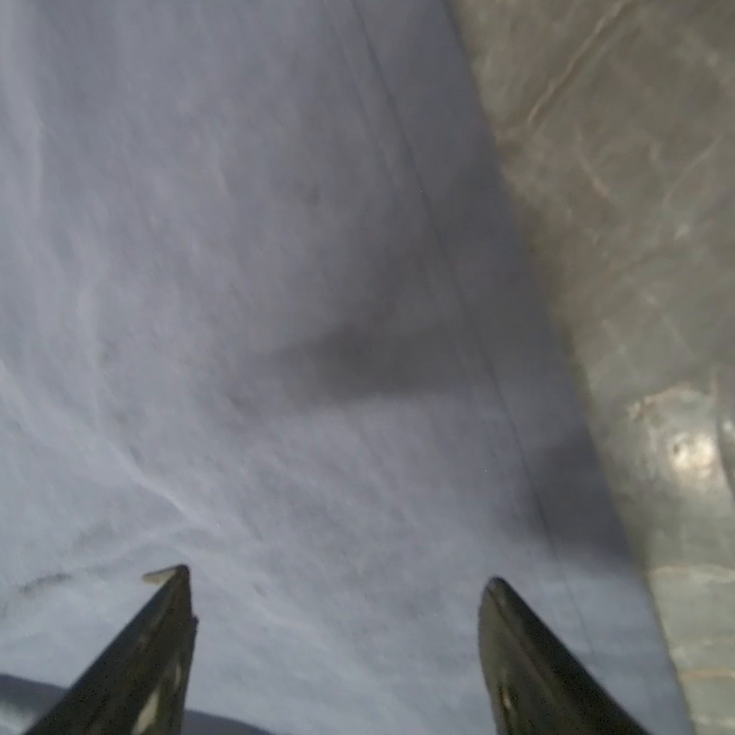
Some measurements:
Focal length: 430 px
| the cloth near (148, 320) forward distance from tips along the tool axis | 7.0 centimeters |
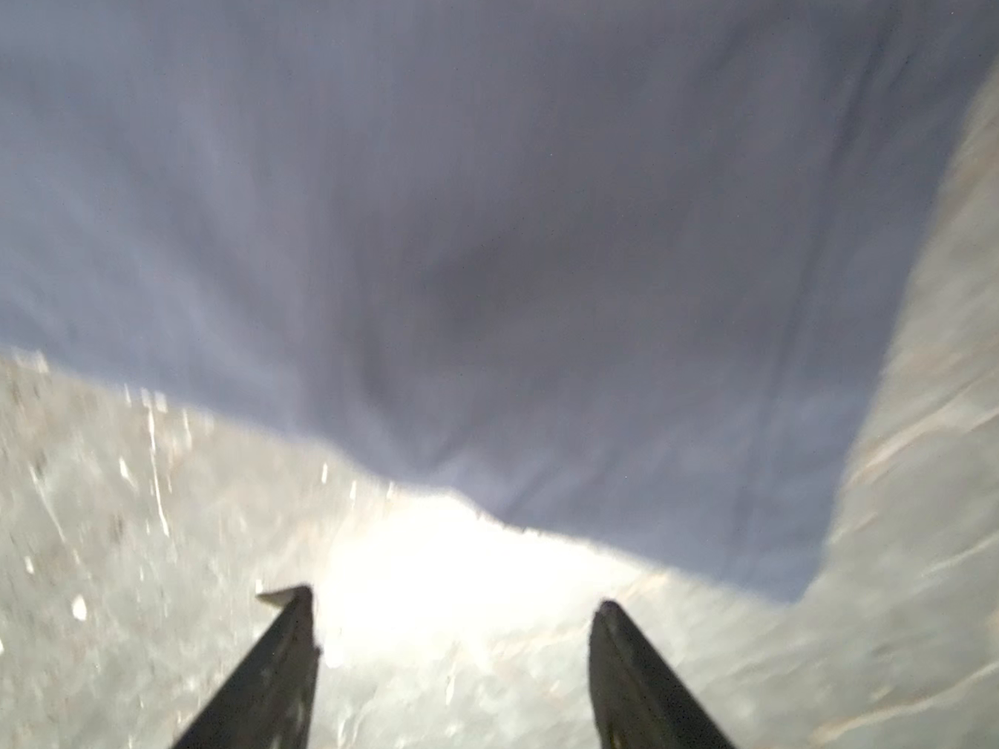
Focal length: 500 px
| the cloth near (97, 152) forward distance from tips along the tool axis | 11.9 centimeters |
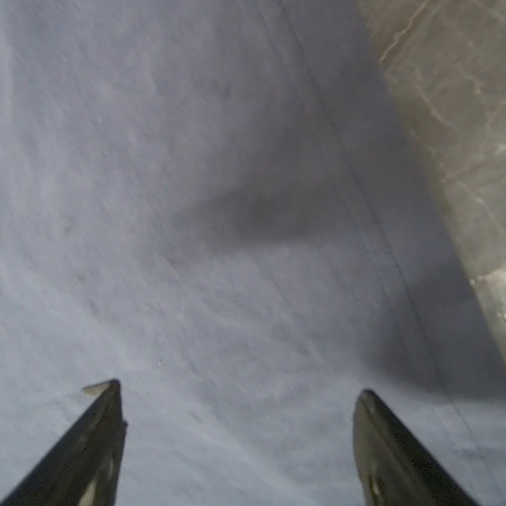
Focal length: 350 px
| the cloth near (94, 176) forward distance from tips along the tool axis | 6.8 centimeters |
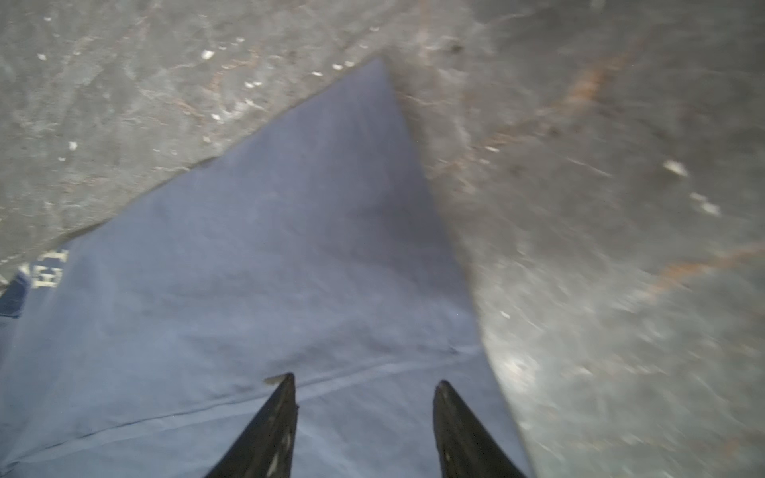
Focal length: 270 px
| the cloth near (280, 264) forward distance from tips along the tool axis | 9.0 centimeters |
